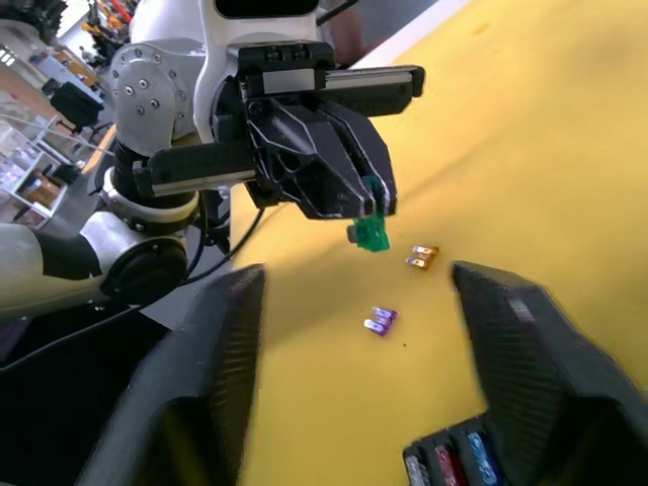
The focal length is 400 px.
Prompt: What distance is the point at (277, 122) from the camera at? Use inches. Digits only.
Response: 5.1

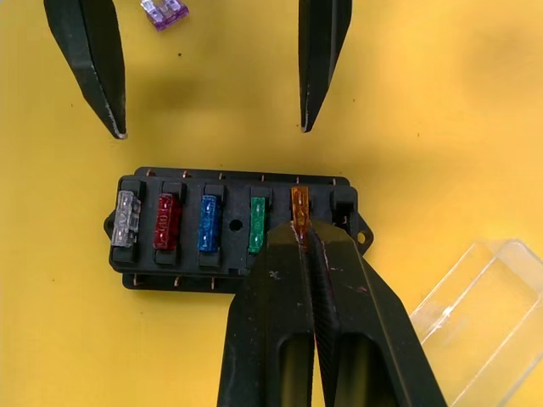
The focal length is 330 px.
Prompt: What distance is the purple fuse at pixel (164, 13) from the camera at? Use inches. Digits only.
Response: 6.0

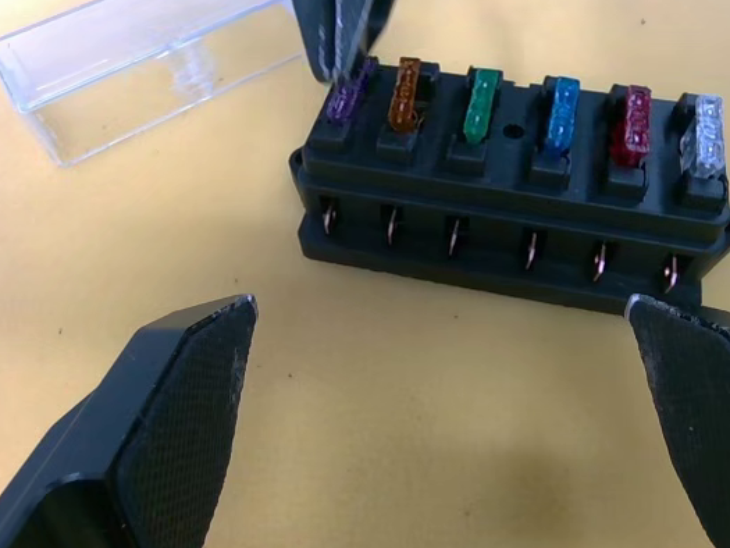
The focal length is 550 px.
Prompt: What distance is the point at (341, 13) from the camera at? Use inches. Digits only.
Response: 4.4

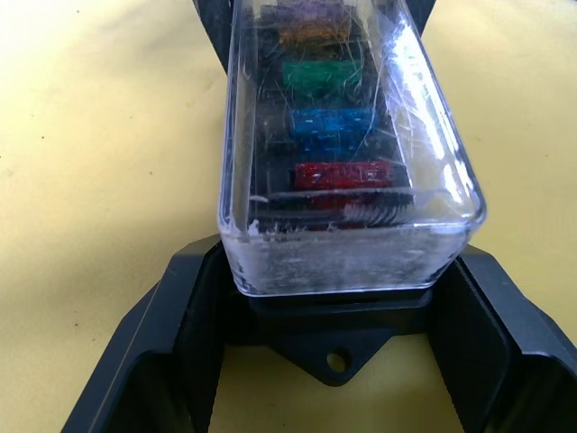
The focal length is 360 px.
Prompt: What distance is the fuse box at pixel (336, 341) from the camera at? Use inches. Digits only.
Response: 3.1

